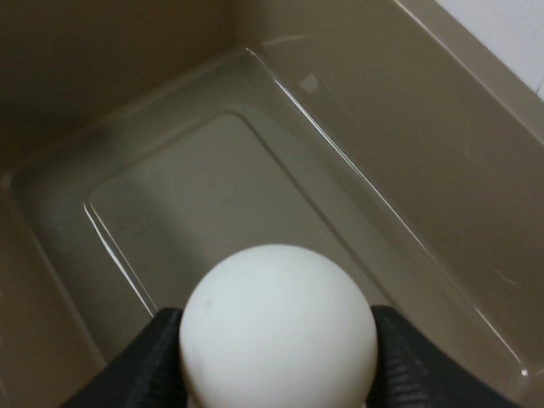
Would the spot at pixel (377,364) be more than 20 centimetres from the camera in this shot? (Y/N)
N
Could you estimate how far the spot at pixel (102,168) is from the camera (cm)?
28.3
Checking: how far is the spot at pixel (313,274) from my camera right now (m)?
0.103
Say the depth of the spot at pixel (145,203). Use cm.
27.5
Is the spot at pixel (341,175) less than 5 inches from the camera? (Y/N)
N
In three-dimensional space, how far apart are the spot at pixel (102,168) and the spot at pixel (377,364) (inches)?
8.6
